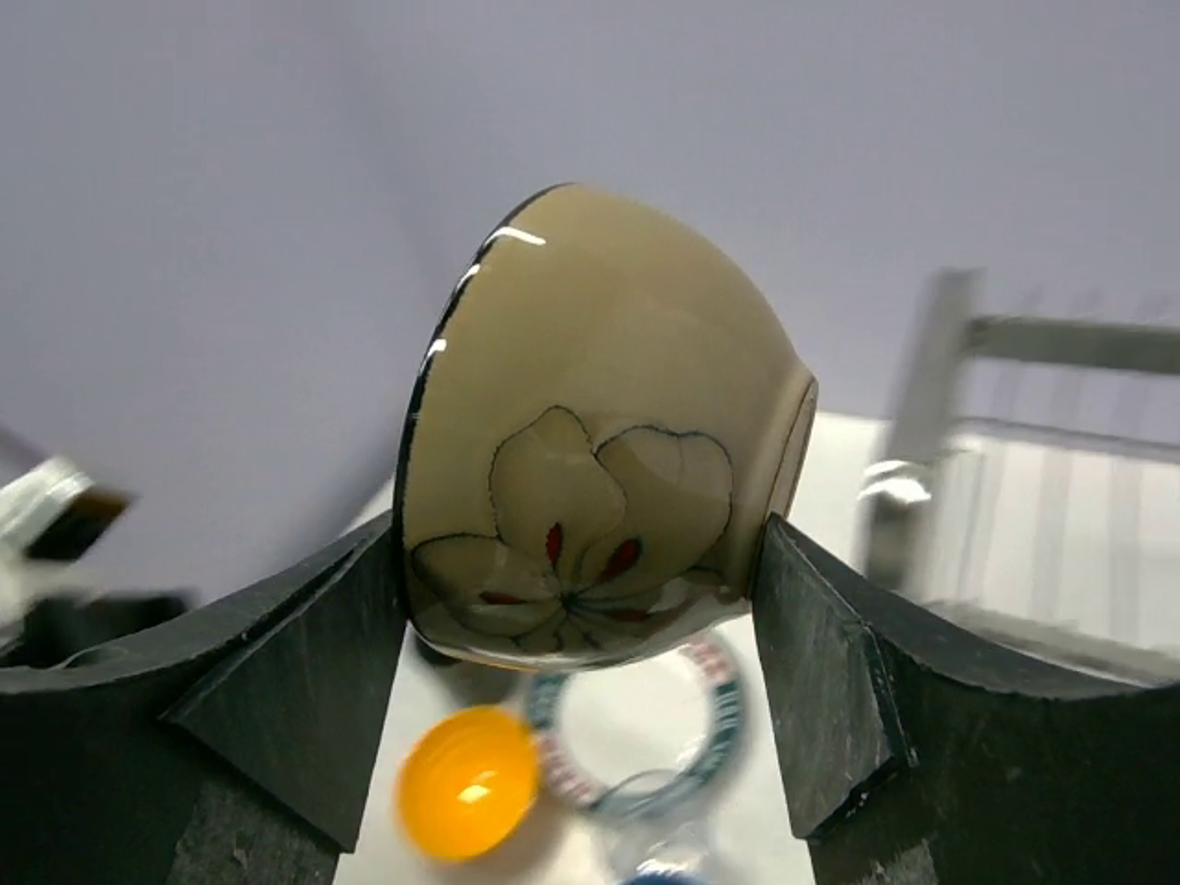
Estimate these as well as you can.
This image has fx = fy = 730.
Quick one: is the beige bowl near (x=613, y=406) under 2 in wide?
No
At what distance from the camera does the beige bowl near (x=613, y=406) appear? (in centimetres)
12.1
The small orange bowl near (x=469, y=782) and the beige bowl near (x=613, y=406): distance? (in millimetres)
621
